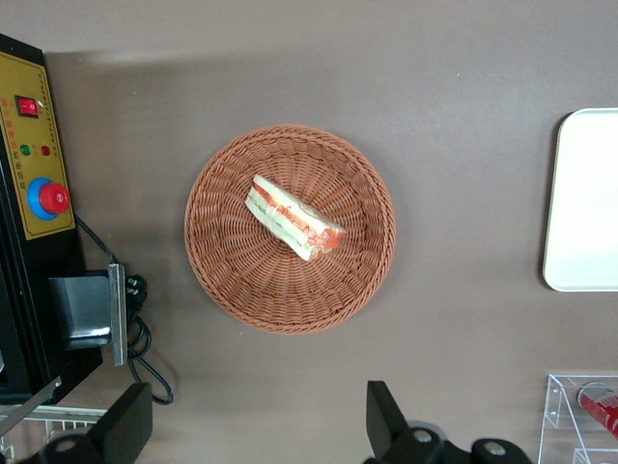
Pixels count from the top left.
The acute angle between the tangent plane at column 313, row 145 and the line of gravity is 29 deg.
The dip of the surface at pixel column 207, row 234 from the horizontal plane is 55 deg.
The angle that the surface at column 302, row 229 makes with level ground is 41 deg.
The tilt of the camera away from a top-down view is 11 deg.
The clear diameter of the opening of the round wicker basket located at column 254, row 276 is 27 cm.
